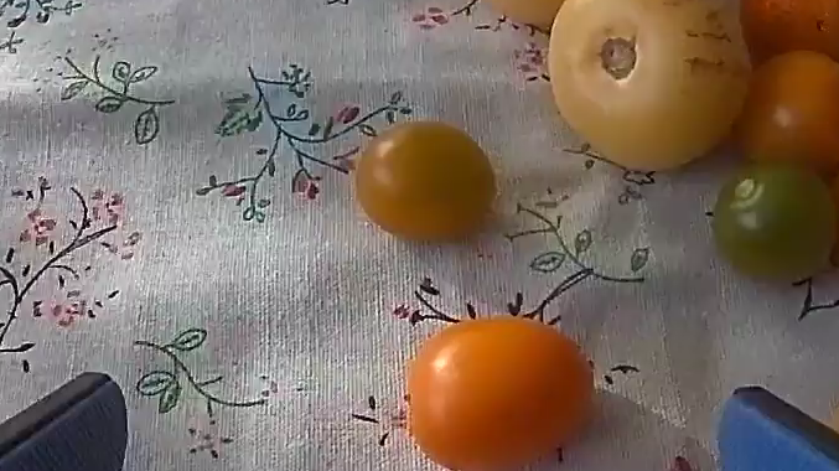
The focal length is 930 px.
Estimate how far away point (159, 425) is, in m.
0.200
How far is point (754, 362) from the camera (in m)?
0.200
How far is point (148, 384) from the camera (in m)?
0.205
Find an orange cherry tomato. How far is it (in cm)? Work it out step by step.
Pixel: (500, 392)
Opposite edges: (405, 408), (594, 385)
Size in the image = √((594 - 405)² + (408 - 385)²) = 190 px
Real size ≈ 3.9 cm
Distance from the camera = focal length × real size / size in the image = 930 × 3.9 / 190 = 19.1 cm
